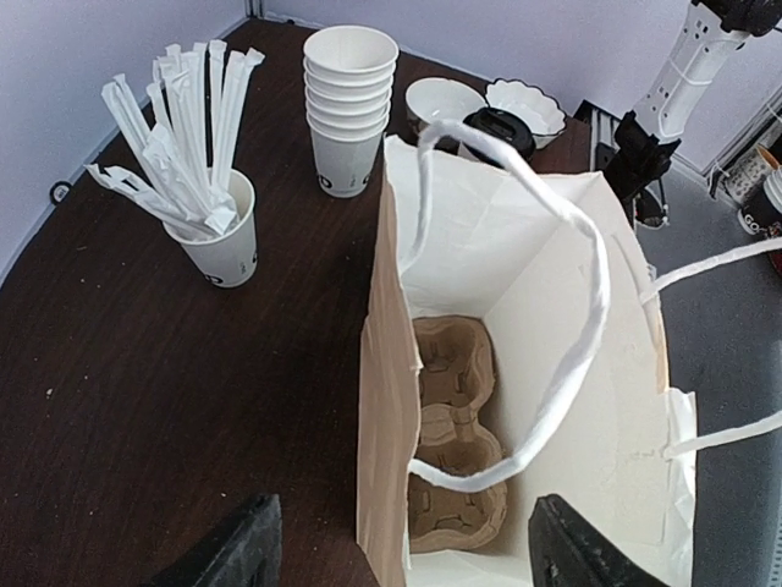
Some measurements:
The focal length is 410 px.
**Question:** If the single white cup at 220,239 were spun around to face directly away from the cardboard cup carrier at 452,440, which side of the picture would it be facing, right or left?
**Answer:** left

**Question:** To shove the single white cup at 220,239 toward the middle of the image, which side of it do you press on, right or left?
**Answer:** left

